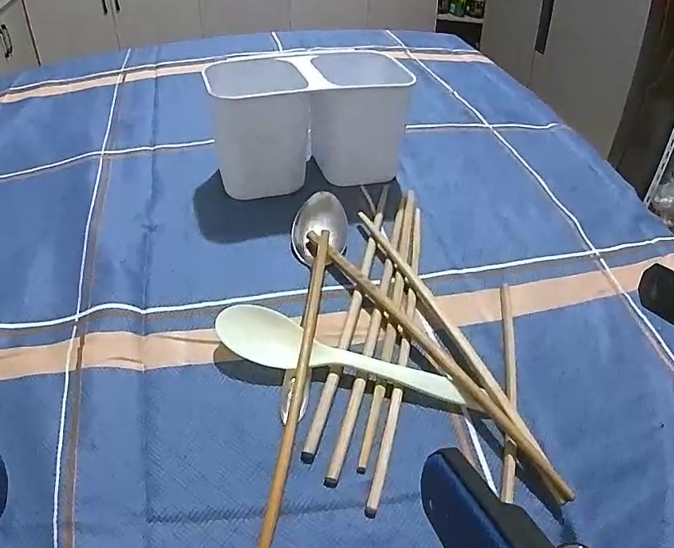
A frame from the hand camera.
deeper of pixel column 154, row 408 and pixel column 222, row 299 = pixel column 222, row 299
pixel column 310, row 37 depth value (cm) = 67.9
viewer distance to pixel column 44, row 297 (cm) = 28.4
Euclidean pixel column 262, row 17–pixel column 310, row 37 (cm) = 161.3
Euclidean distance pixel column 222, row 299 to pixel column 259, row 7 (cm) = 211.6
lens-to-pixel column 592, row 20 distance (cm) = 133.0
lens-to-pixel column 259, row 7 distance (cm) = 200.0
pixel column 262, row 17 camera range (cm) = 203.6
